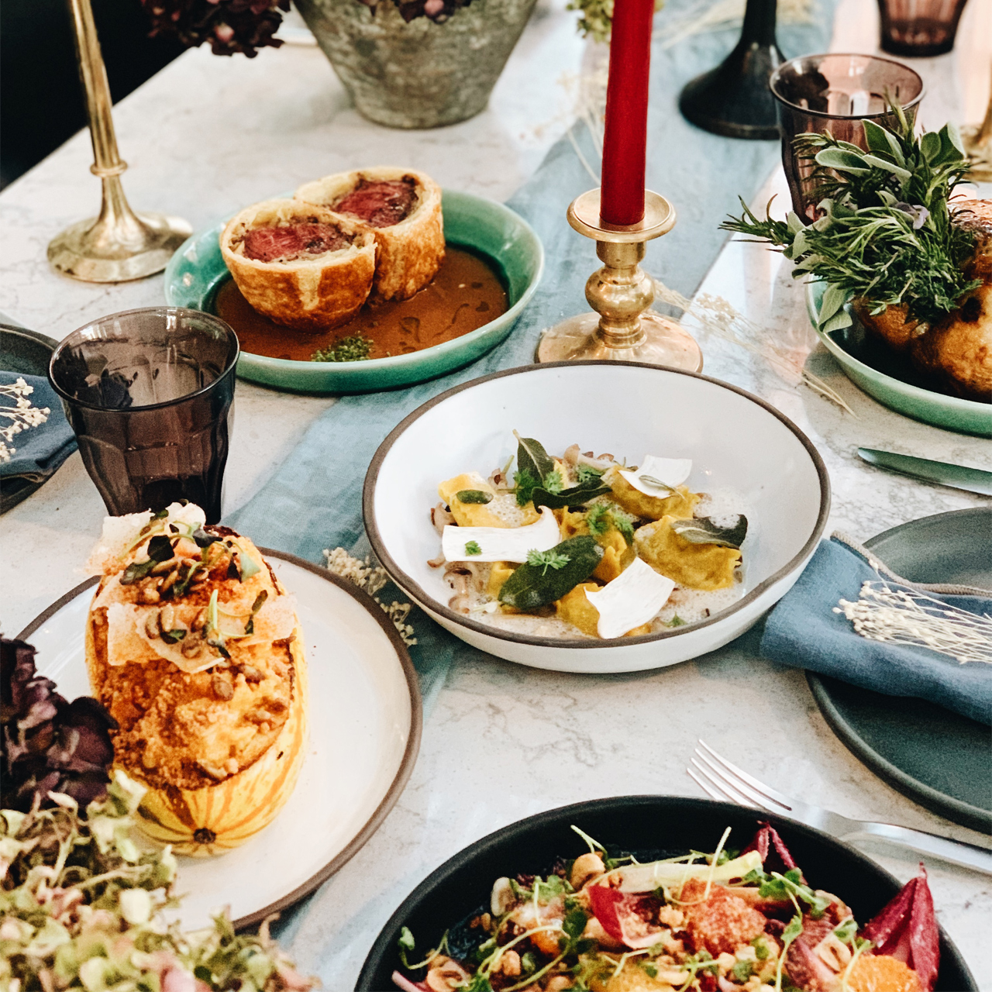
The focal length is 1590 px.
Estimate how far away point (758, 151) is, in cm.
127.1
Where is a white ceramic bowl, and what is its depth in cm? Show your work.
Position in the image: (617, 429)
Edge pixels: (367, 481), (828, 493)
Size in pixels = √((828 - 367)² + (493 - 481)²) = 461 px
Physical size ≈ 25.2 cm
Distance from the camera = focal length × physical size / size in pixels = 1590 × 25.2 / 461 = 86.9 cm
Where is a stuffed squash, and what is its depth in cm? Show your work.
Position in the image: (197, 676)
Edge pixels: (163, 512), (232, 845)
Size in pixels = √((232 - 163)² + (845 - 512)²) = 340 px
Physical size ≈ 14.7 cm
Distance from the camera = focal length × physical size / size in pixels = 1590 × 14.7 / 340 = 68.7 cm
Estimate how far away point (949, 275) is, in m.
0.89
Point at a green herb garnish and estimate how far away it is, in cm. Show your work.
Position in the image: (878, 222)
Edge pixels: (723, 229), (963, 177)
Size in pixels = √((963 - 723)² + (229 - 177)²) = 246 px
Physical size ≈ 14.0 cm
Distance from the camera = focal length × physical size / size in pixels = 1590 × 14.0 / 246 = 90.5 cm
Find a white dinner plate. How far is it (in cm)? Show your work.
Position in the image: (330, 762)
Edge pixels: (262, 549), (328, 876)
Size in pixels = √((328 - 262)² + (876 - 549)²) = 334 px
Physical size ≈ 15.6 cm
Distance from the camera = focal length × physical size / size in pixels = 1590 × 15.6 / 334 = 74.3 cm
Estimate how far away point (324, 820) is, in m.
0.71
